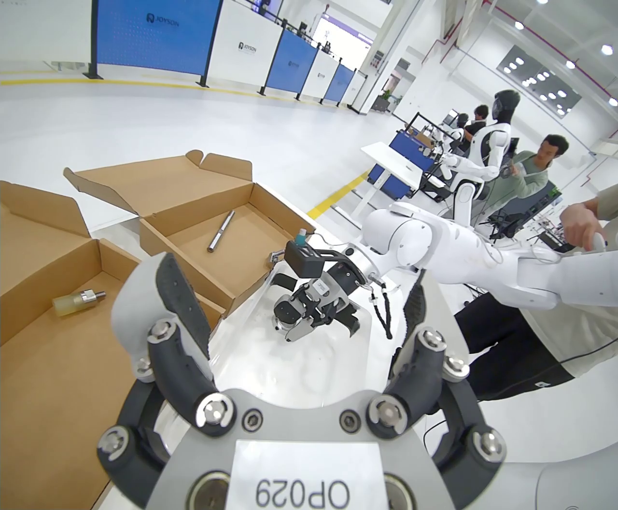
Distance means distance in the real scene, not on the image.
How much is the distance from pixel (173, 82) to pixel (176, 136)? The real-world distance between pixel (173, 82) and pixel (176, 136) is approximately 1.46 metres.
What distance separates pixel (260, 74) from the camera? Pixel (260, 74) lies at roughly 3.76 metres from the camera.
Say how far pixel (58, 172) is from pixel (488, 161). The distance separating pixel (58, 172) and pixel (488, 161) is roughly 2.81 metres.
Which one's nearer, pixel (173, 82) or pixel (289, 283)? The nearer to the camera, of pixel (173, 82) and pixel (289, 283), is pixel (289, 283).
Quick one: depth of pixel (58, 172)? In camera coordinates, pixel (58, 172) has a depth of 1.21 metres.
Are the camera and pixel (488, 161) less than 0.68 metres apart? Nope.
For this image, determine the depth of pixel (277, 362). From the lens, pixel (277, 362) is about 0.38 metres away.
